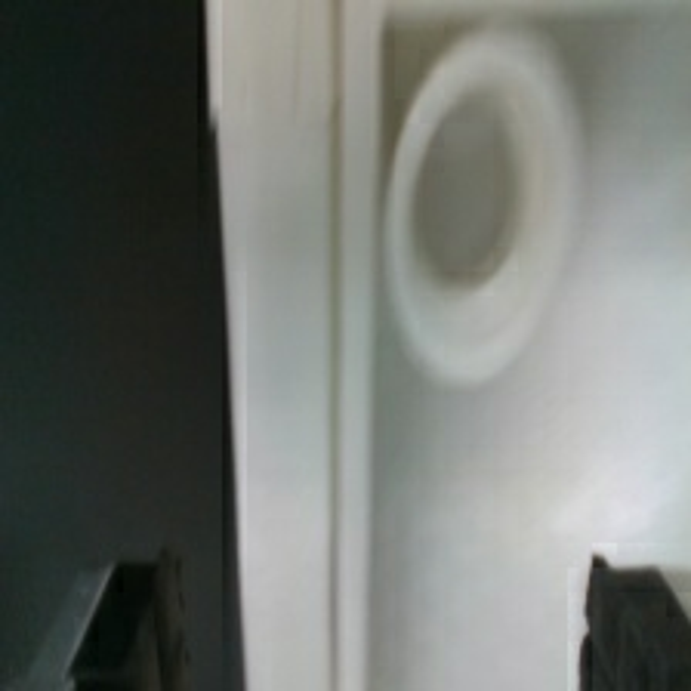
1. Does the spot at <38, 553> lie beyond 69mm of the camera?
Yes
2. Are the camera and the spot at <300, 387> separated by more than 40mm?
Yes
3. Depth of the spot at <470, 399> from the viewer? Reply in plain English.
About 123mm.
4. What's the range from the camera to the spot at <266, 621>? Reply in plain English.
Depth: 110mm.
5. Depth order question: does the spot at <467, 525> come after the spot at <263, 451> going away from the camera?
Yes
6. How far is the spot at <266, 621> from the spot at <38, 553>? Reply in plain English.
Estimated: 84mm.
7. How much distance separates the camera from the spot at <128, 544>? Reply in plain English.
Roughly 144mm from the viewpoint.
